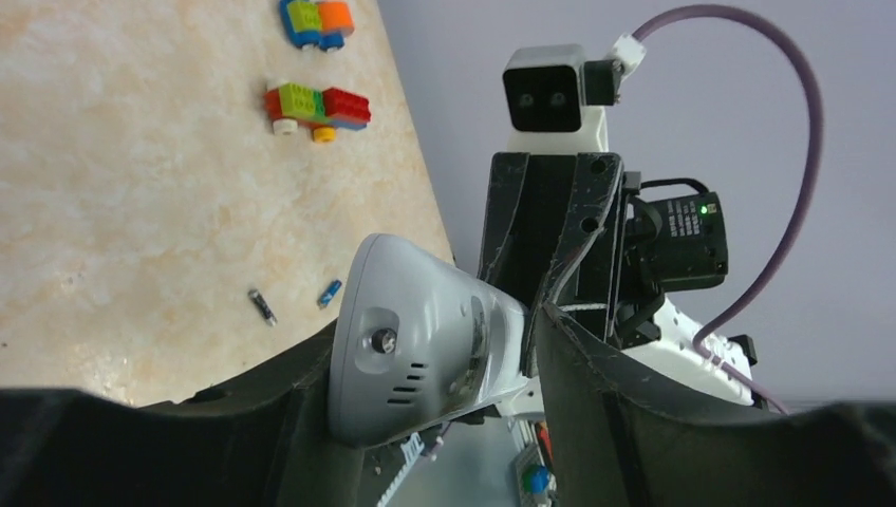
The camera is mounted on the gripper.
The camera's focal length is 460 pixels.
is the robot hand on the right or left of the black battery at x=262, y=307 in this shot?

right

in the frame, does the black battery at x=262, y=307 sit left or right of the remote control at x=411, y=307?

left

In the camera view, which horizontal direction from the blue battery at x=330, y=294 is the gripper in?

right

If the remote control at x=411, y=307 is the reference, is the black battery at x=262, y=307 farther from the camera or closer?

farther

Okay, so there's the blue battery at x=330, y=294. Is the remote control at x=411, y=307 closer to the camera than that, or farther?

closer

